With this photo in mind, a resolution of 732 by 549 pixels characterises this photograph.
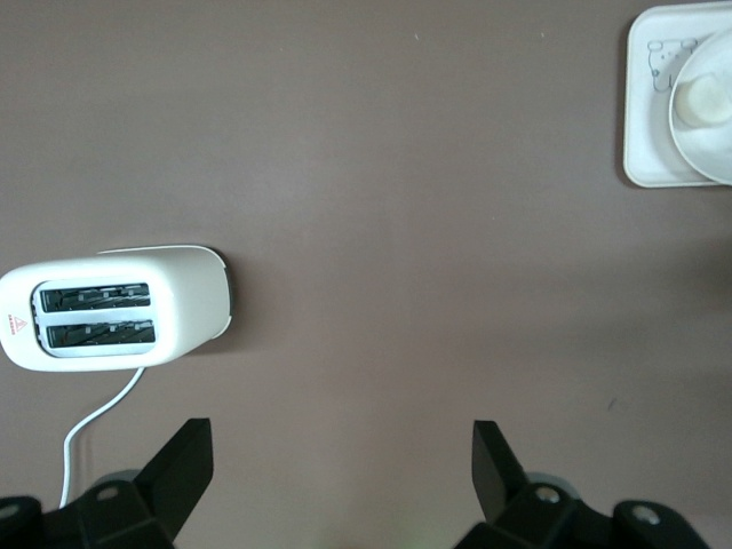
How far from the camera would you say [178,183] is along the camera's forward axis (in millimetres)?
626

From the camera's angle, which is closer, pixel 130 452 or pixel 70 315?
pixel 70 315

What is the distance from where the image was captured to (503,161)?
0.59 meters

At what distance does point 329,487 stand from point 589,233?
0.53 meters

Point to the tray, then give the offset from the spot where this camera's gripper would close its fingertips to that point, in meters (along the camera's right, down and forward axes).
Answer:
[642,127], offset (0.365, -0.260, 0.408)

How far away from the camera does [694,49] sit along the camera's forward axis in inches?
21.89

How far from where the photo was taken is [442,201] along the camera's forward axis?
1.990 ft

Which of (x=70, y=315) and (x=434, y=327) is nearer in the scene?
(x=70, y=315)

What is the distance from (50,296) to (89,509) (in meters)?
0.51

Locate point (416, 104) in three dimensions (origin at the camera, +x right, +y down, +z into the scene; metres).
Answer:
(0.063, -0.234, 0.593)

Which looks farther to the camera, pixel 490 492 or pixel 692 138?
pixel 692 138

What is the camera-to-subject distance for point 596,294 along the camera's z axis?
23.99 inches

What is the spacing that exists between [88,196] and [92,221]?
0.04 meters

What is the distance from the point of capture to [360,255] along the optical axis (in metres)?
0.62

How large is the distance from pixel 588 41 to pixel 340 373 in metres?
0.56

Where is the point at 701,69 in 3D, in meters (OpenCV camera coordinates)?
(0.420, -0.266, 0.557)

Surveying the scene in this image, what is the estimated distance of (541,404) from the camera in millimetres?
634

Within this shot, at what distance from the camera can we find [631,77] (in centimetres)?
56.6
